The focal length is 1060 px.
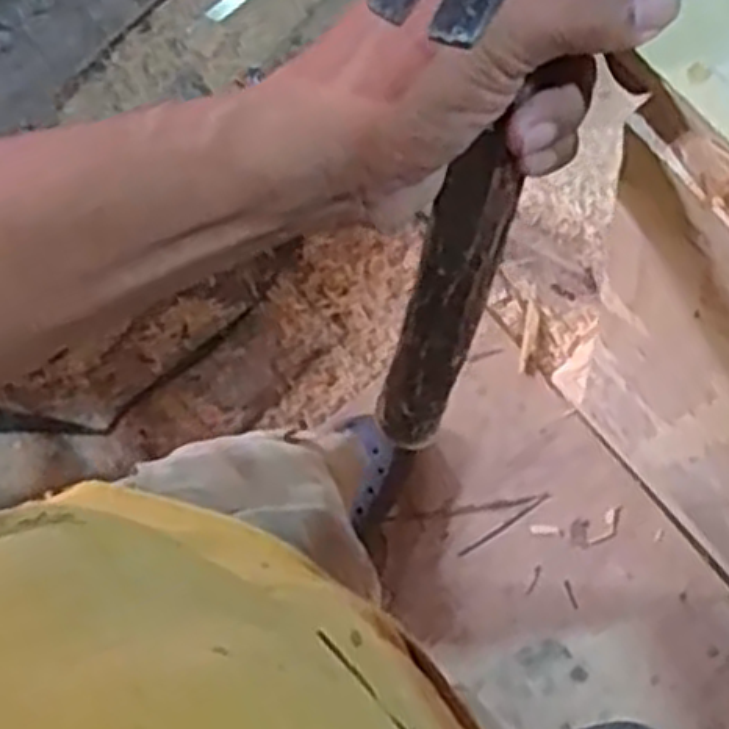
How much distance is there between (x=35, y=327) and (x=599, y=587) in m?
1.074

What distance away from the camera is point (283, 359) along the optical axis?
1392mm

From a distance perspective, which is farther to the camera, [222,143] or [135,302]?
[135,302]

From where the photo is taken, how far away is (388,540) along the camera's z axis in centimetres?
134.0

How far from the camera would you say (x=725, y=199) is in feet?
0.969

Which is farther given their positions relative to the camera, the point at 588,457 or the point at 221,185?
the point at 588,457

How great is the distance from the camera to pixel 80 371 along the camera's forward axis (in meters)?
1.388

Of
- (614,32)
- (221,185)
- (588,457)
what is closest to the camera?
(614,32)

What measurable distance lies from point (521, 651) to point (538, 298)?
0.436m

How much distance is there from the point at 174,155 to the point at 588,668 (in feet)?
3.626

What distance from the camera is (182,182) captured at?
0.307m

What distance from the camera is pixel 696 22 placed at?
286 millimetres

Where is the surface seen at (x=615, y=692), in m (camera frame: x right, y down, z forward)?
(0.298, 0.385, 1.262)

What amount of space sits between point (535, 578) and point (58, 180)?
1.086 m

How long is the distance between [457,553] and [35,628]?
1.099m

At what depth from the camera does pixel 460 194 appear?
0.338 metres

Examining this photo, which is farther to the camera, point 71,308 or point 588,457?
point 588,457

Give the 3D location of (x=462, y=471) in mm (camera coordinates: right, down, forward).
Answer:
(124, 132, 1339)

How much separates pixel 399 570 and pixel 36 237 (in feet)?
3.509

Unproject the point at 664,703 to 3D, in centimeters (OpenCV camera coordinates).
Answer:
(35.2, 39.5, 124.6)

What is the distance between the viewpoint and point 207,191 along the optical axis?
0.309 meters

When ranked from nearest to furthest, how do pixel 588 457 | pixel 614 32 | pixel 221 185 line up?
1. pixel 614 32
2. pixel 221 185
3. pixel 588 457

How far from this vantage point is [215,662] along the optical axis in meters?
0.296
